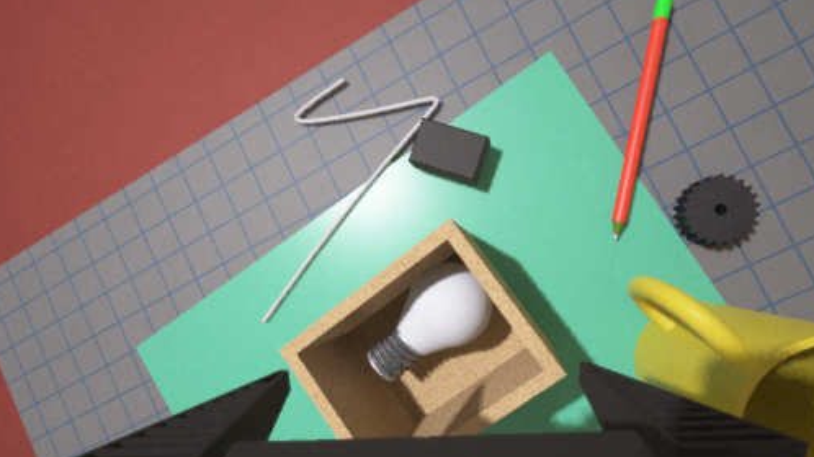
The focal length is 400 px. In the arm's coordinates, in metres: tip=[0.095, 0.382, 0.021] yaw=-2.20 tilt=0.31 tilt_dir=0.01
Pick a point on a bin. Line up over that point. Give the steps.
Bin: at (437, 374)
Where the gripper would land: (465, 330)
Error right in the image ≈ -0.024 m
Error up in the image ≈ -0.036 m
Image right, in the arm's axes = (cos(yaw), sin(yaw)) = (cos(-2.20), sin(-2.20)) = (-0.589, -0.808)
Image up, in the arm's axes = (-sin(yaw), cos(yaw)) = (0.808, -0.589)
Move = error right × image right + error up × image up = -0.024 × (-0.589, -0.808) + (-0.036) × (0.808, -0.589) = (-0.015, 0.041) m
New position = tip + move = (0.095, 0.382) + (-0.015, 0.041) = (0.080, 0.423) m
Distance to move = √((-0.015)² + 0.041²) = 0.044 m
Lined up to begin with (within 0.02 m)? 0.044 ≥ 0.02, so no
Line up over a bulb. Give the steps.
Bulb: at (433, 319)
Where the gripper would land: (465, 330)
Error right in the image ≈ -0.016 m
Error up in the image ≈ 0.007 m
Image right, in the arm's axes = (cos(yaw), sin(yaw)) = (cos(-2.20), sin(-2.20)) = (-0.589, -0.808)
Image up, in the arm's axes = (-sin(yaw), cos(yaw)) = (0.808, -0.589)
Move = error right × image right + error up × image up = -0.016 × (-0.589, -0.808) + 0.007 × (0.808, -0.589) = (0.015, 0.009) m
New position = tip + move = (0.095, 0.382) + (0.015, 0.009) = (0.110, 0.391) m
Distance to move = √(0.015² + 0.009²) = 0.017 m
Lined up to begin with (within 0.02 m)? 0.017 < 0.02, so yes
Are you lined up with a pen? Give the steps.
Pen: at (641, 111)
Where the gripper would land: (465, 330)
Error right in the image ≈ 0.102 m
Error up in the image ≈ 0.122 m
Image right, in the arm's axes = (cos(yaw), sin(yaw)) = (cos(-2.20), sin(-2.20)) = (-0.589, -0.808)
Image up, in the arm's axes = (-sin(yaw), cos(yaw)) = (0.808, -0.589)
Move = error right × image right + error up × image up = 0.102 × (-0.589, -0.808) + 0.122 × (0.808, -0.589) = (0.038, -0.154) m
New position = tip + move = (0.095, 0.382) + (0.038, -0.154) = (0.133, 0.228) m
Distance to move = √(0.038² + (-0.154)²) = 0.159 m
Lined up (within 0.02 m)? 0.159 ≥ 0.02, so no
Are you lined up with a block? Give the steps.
Block: at (450, 150)
Where the gripper would land: (465, 330)
Error right in the image ≈ -0.010 m
Error up in the image ≈ 0.104 m
Image right, in the arm's axes = (cos(yaw), sin(yaw)) = (cos(-2.20), sin(-2.20)) = (-0.589, -0.808)
Image up, in the arm's axes = (-sin(yaw), cos(yaw)) = (0.808, -0.589)
Move = error right × image right + error up × image up = -0.010 × (-0.589, -0.808) + 0.104 × (0.808, -0.589) = (0.090, -0.053) m
New position = tip + move = (0.095, 0.382) + (0.090, -0.053) = (0.185, 0.329) m
Distance to move = √(0.090² + (-0.053)²) = 0.104 m
Lined up (within 0.02 m)? 0.104 ≥ 0.02, so no
